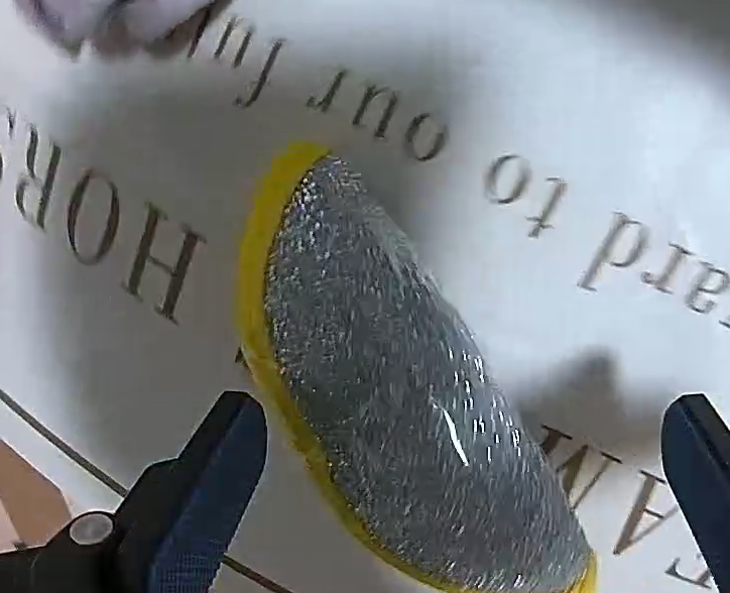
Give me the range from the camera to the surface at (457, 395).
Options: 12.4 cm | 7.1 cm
12.4 cm
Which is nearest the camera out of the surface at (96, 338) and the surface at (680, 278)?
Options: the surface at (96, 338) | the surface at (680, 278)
the surface at (680, 278)
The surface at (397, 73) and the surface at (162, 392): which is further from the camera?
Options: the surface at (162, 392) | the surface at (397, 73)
the surface at (162, 392)
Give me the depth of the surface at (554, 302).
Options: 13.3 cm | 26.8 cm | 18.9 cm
13.3 cm
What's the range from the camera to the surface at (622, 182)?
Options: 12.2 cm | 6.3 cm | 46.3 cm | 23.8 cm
12.2 cm
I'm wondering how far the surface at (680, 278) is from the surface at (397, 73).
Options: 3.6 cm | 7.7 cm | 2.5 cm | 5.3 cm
7.7 cm
